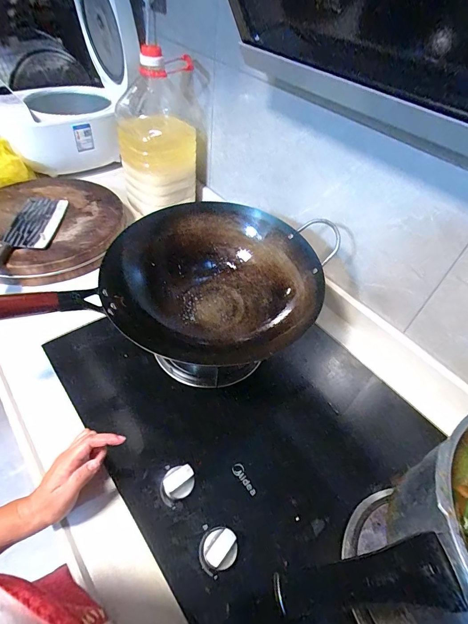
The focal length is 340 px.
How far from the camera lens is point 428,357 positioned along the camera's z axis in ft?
1.934

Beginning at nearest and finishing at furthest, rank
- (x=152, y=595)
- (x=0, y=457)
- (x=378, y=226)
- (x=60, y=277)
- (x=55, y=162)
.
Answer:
(x=152, y=595), (x=378, y=226), (x=60, y=277), (x=55, y=162), (x=0, y=457)

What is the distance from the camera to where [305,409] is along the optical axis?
0.538m

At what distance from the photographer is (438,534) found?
0.265 m

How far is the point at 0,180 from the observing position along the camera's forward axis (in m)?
0.798

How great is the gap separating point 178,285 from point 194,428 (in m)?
0.242

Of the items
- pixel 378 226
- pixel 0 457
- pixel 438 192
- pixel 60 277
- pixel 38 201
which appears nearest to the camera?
pixel 438 192

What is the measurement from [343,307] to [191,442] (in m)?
0.383

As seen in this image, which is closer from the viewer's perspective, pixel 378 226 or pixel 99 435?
pixel 99 435

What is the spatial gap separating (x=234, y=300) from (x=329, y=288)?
205 millimetres

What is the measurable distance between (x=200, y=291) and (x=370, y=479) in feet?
1.284

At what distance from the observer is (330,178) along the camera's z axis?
0.601 metres

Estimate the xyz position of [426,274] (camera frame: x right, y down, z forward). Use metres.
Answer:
(0.303, -0.058, 0.538)

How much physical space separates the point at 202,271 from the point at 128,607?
472 mm

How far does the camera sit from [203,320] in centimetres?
57.6

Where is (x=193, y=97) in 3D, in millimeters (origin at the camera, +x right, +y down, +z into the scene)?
(-96, -508, 812)

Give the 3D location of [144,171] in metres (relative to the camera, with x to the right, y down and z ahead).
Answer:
(-0.211, -0.330, 0.806)

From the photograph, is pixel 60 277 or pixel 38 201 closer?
pixel 60 277

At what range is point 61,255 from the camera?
0.678 m

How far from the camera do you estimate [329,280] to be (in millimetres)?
700

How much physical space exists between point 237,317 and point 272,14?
1.363 feet

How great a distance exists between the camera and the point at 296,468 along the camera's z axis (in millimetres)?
479
